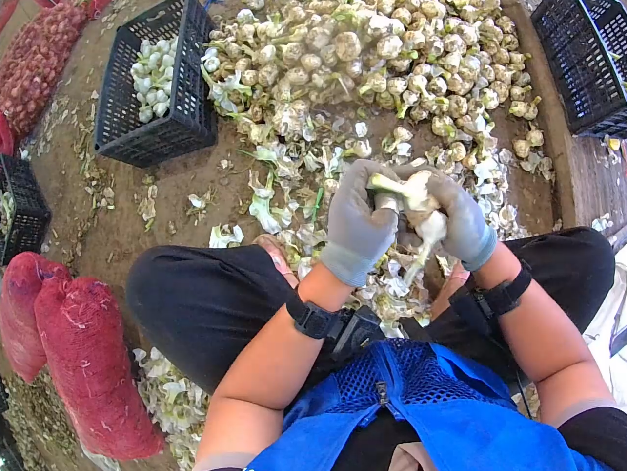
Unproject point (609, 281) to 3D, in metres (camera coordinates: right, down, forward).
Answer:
(0.404, 0.077, 0.259)

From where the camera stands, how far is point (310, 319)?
309 mm

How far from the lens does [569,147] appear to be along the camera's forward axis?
553 millimetres

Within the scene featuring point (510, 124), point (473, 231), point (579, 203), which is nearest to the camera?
point (473, 231)

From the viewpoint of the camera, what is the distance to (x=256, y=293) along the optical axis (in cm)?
42.7

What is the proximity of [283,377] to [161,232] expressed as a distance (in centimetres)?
65.9

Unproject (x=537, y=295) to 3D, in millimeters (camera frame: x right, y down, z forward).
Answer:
(254, 76, 272)

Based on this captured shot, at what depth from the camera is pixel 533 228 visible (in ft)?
2.21

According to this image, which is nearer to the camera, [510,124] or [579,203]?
[579,203]

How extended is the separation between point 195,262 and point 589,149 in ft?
3.21

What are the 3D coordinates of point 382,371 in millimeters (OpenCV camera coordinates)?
(76, 164, 326)

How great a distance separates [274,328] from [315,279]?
7.1cm

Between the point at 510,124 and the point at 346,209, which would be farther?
the point at 510,124

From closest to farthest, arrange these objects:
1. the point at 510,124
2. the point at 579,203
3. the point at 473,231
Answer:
the point at 473,231 < the point at 579,203 < the point at 510,124

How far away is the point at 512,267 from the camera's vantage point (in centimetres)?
28.8

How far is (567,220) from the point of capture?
0.58 m

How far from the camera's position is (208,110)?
2.457ft

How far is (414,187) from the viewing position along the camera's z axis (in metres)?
0.29

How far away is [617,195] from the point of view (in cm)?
53.4

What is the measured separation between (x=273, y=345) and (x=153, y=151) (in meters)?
0.69

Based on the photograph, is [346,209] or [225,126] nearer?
[346,209]

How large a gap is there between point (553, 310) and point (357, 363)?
0.25 meters

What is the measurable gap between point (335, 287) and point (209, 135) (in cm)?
61.5
